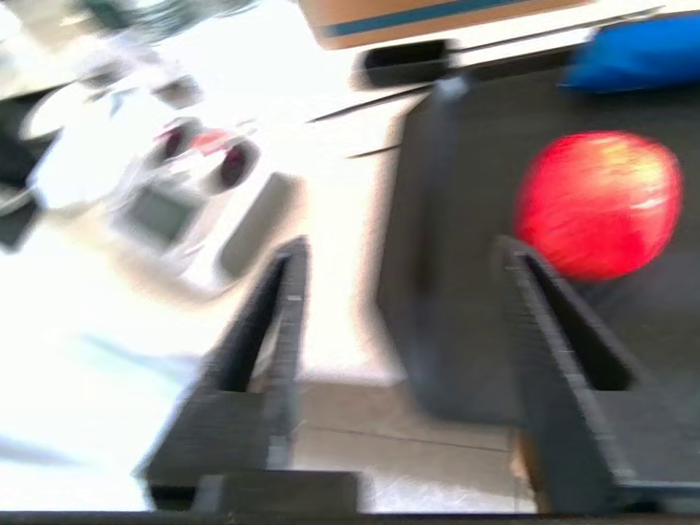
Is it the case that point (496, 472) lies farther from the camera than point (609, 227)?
Yes.
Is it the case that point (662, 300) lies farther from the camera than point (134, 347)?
No.
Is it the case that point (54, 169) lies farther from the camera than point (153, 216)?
Yes.
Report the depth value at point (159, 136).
About 19.2 in.
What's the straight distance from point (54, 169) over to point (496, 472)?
About 39.4 in.
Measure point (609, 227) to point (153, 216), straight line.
About 14.6 in.
